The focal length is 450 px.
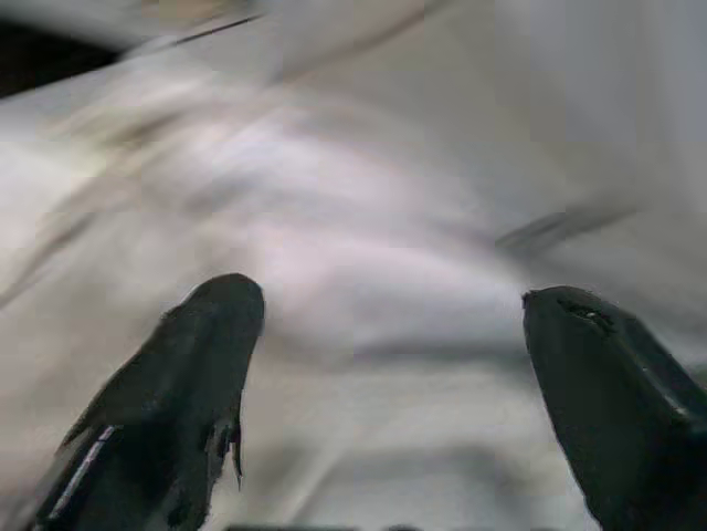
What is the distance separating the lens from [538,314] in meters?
0.092

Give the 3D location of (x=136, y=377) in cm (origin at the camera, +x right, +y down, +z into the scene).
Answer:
(-3.1, 1.5, 6.3)

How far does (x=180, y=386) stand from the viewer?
0.063 meters

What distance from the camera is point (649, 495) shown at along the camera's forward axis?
0.209ft

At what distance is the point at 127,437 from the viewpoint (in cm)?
5.7

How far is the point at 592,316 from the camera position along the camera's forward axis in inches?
3.02

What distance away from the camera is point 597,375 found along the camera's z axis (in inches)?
2.90

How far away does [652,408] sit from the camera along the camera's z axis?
0.063 metres

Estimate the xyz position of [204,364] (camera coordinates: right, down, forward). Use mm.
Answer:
(-23, 15, 69)

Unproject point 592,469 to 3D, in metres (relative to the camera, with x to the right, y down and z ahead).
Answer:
(0.039, 0.033, 0.074)

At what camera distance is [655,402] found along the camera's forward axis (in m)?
0.063

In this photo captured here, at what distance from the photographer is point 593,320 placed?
0.076 metres
